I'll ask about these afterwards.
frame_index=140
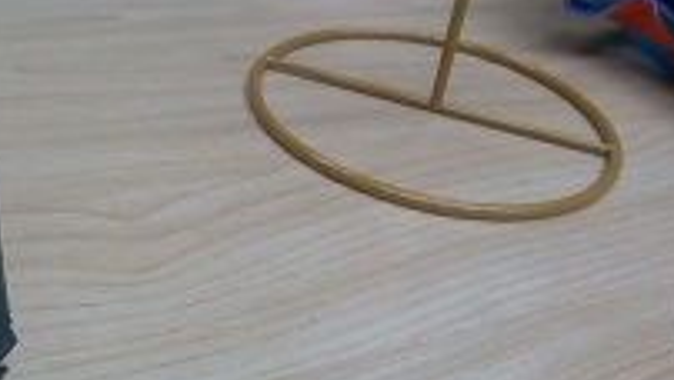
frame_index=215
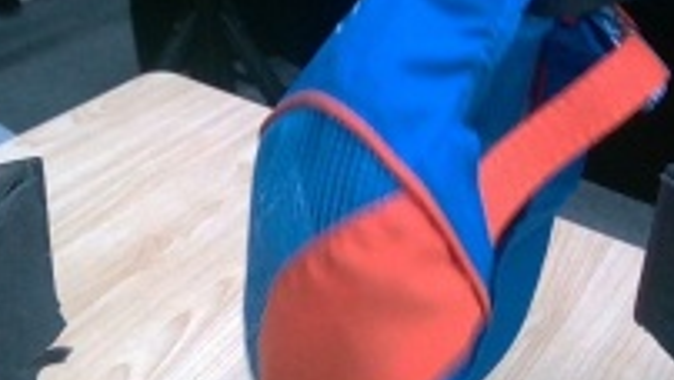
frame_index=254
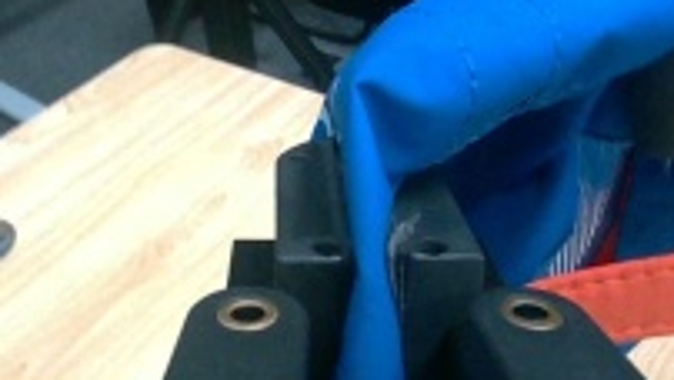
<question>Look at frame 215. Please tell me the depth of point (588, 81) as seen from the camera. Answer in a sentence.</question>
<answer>Relative to the camera, point (588, 81) sits at a depth of 18.0 centimeters.</answer>
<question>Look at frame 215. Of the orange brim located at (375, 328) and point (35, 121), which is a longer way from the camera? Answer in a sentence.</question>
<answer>Given the orange brim located at (375, 328) and point (35, 121), the farther one from the lens is point (35, 121).</answer>
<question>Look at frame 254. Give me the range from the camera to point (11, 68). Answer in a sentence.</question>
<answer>The distance between the lens and point (11, 68) is 178.4 centimeters.</answer>
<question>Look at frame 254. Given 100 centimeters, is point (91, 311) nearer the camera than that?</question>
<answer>Yes</answer>
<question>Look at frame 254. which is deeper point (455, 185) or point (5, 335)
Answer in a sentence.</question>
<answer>Between point (5, 335) and point (455, 185), the one that lies farther from the camera is point (5, 335).</answer>
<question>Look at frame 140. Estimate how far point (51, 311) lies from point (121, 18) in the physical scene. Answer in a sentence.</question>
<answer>The distance separating point (121, 18) and point (51, 311) is roughly 20.5 centimeters.</answer>
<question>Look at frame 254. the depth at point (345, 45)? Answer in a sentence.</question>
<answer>Point (345, 45) is at a depth of 173.0 centimeters.</answer>
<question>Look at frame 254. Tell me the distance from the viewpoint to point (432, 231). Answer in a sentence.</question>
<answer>The range from the camera to point (432, 231) is 8.4 centimeters.</answer>
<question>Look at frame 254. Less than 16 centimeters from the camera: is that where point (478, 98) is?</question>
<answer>Yes</answer>
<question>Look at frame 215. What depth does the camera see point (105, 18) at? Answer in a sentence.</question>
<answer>The estimated depth of point (105, 18) from the camera is 227.9 centimeters.</answer>
